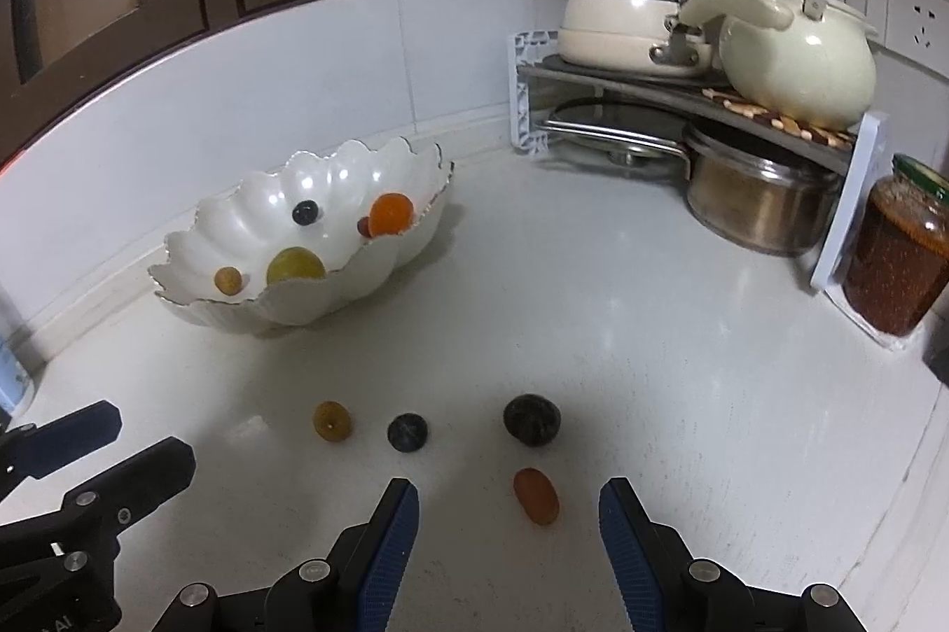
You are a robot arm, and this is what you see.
1. After mirroring the image horizontally, which of the two has the larger x coordinate, the orange oblong fruit at (391,213) or the reddish oval fruit at (535,491)?
the orange oblong fruit
2. Considering only the reddish oval fruit at (535,491) and the orange oblong fruit at (391,213), is the reddish oval fruit at (535,491) in the background or the foreground?
the foreground
3. To drag the scalloped bowl at (243,229) toward the centre of the photo, which way should it be pulled, right or left?
right
4. To nest the reddish oval fruit at (535,491) onto the orange oblong fruit at (391,213), which horizontal direction must the reddish oval fruit at (535,491) move as the camera sees it: right or left?
left
5. To get the orange oblong fruit at (391,213) sharp after focusing on the reddish oval fruit at (535,491), would the focus have to move farther out?
yes
6. Suppose you tipped the photo onto its side so its top edge faced right. Which of the orange oblong fruit at (391,213) or the reddish oval fruit at (535,491) would sit nearer the left edge?
the reddish oval fruit
